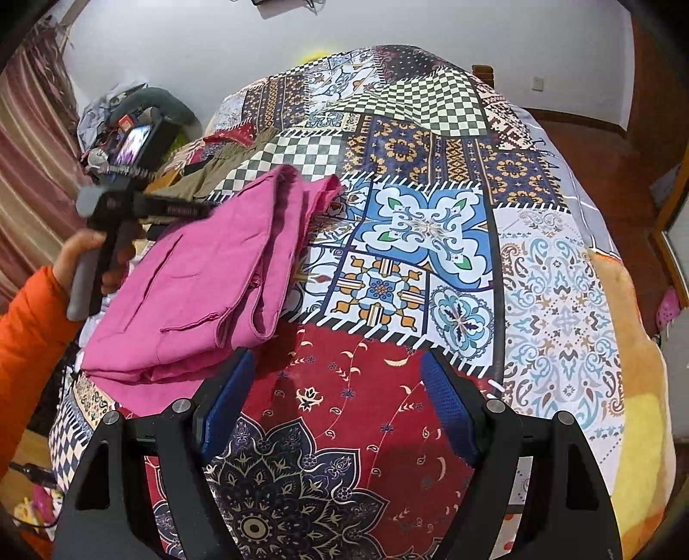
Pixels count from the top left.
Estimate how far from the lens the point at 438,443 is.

The point at 438,443 sits about 4.6 inches away.

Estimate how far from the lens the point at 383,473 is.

The point at 383,473 sits about 4.1 inches away.

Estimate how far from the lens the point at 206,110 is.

The point at 206,110 sits about 49.7 inches away.

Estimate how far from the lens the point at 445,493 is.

The point at 445,493 sits about 4.0 inches away.

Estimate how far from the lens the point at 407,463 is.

The point at 407,463 sits about 4.3 inches away.

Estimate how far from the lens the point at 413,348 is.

The point at 413,348 sits about 6.1 inches away.

